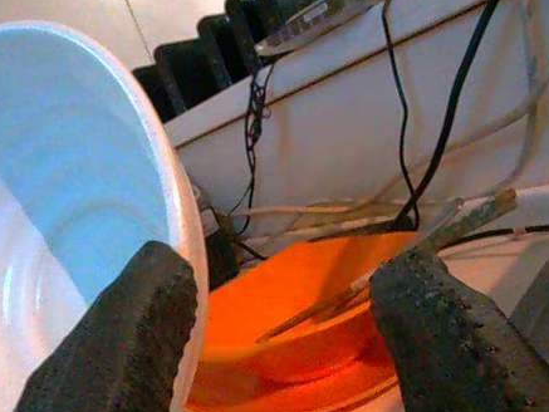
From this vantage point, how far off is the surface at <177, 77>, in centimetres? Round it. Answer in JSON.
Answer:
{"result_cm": 76}
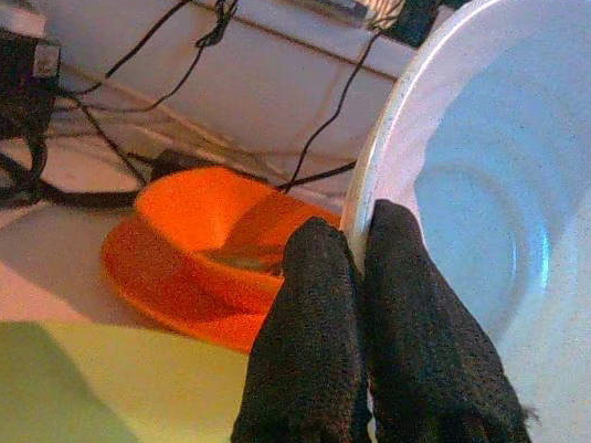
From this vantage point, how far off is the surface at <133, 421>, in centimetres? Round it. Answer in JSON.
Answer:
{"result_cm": 22}
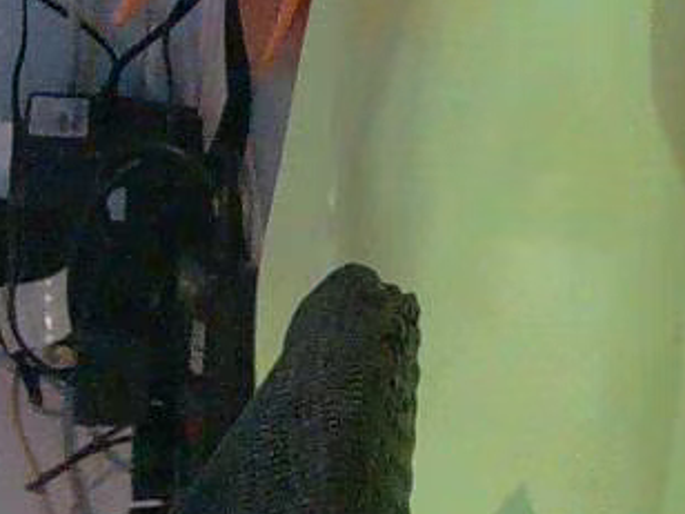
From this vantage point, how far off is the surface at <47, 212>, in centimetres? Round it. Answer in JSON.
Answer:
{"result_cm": 58}
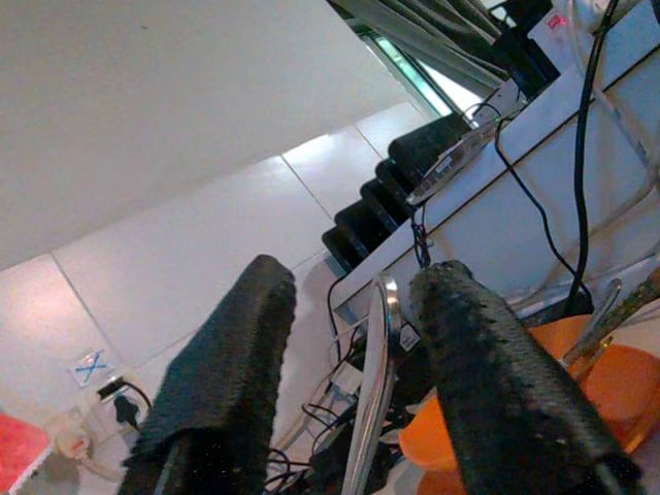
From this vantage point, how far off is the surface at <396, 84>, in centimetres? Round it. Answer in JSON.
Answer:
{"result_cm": 137}
